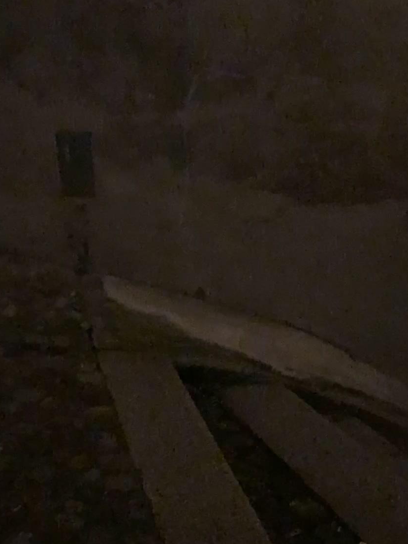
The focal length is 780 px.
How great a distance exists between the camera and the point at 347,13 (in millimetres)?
3233

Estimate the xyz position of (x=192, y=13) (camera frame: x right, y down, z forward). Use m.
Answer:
(-0.05, -1.09, 3.34)

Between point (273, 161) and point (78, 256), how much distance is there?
105cm

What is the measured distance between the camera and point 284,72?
3356 millimetres

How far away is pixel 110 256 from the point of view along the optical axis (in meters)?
3.78

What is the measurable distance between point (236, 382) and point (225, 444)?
1.75 ft

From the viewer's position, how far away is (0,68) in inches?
139

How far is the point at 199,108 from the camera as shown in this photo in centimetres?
347

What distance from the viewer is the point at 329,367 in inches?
140

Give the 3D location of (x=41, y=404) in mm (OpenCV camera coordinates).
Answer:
(-547, 445, 2633)

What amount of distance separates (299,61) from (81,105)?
3.24 ft

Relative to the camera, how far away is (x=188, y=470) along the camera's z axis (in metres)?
2.35

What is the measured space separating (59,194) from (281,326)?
122 centimetres

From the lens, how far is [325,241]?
11.8 feet

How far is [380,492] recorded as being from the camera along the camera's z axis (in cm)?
245

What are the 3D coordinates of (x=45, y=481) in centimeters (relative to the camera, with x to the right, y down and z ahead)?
(-45, 59, 220)
